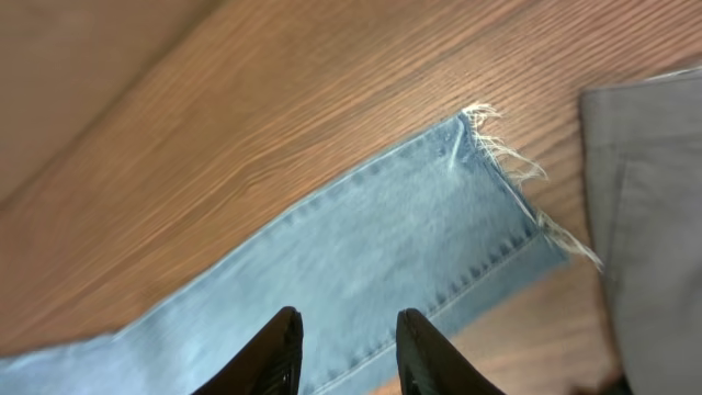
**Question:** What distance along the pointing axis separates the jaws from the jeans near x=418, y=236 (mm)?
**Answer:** ~163mm.

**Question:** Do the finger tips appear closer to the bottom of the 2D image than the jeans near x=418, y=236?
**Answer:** Yes.

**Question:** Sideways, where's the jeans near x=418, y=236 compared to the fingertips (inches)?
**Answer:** Right: 2.1in.

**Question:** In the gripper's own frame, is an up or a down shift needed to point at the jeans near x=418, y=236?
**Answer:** Down.

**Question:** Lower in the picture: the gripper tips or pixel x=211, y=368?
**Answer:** Pixel x=211, y=368.

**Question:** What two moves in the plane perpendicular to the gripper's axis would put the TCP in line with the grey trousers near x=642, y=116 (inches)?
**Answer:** Right: 6.9in; up: 1.0in.

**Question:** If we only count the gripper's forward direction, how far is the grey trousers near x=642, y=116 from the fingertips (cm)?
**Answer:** ~14.1cm.

